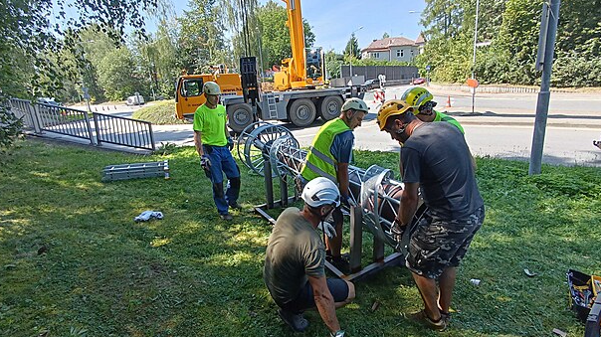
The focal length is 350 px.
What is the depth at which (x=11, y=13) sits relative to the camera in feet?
10.1

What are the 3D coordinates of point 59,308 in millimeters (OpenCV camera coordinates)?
(-1960, 1139, 2799)

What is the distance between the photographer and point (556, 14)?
5.09 m

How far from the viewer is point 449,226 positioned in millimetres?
2248

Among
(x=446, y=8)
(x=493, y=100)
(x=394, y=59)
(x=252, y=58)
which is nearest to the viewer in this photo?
(x=252, y=58)

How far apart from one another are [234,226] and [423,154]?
2969mm

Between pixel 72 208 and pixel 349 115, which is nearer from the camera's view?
pixel 349 115

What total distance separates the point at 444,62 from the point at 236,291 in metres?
35.9

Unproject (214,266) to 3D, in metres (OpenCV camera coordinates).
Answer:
(-0.88, 1.01, 3.52)

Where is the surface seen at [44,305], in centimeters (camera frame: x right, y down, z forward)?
(-211, 113, 283)

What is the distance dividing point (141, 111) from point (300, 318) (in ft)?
68.4

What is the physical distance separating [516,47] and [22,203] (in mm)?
29798

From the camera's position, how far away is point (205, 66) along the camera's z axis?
31.2 metres

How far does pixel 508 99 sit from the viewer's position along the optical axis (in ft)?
62.2

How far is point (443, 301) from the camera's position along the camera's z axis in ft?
8.60

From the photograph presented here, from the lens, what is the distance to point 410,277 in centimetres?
325

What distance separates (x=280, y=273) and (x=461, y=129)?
1.74m

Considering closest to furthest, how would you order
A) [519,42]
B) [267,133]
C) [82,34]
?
[82,34] < [267,133] < [519,42]

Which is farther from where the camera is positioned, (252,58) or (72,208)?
(252,58)

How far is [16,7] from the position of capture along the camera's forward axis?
3.05 m

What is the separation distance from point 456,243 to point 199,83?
43.2 feet

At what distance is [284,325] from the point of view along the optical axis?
2.68m

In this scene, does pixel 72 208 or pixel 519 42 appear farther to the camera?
pixel 519 42
